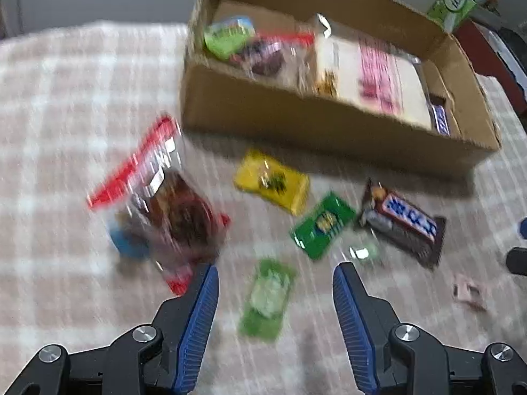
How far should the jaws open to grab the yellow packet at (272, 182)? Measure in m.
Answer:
About 0.026 metres, judging by the image.
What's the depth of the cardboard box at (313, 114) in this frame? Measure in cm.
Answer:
Roughly 19.3 centimetres from the viewpoint.
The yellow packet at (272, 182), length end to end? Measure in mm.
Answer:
It's 49 millimetres long.
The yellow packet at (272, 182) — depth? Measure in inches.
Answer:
It's about 8.3 inches away.
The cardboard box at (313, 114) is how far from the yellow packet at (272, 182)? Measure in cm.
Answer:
They're about 5.1 centimetres apart.
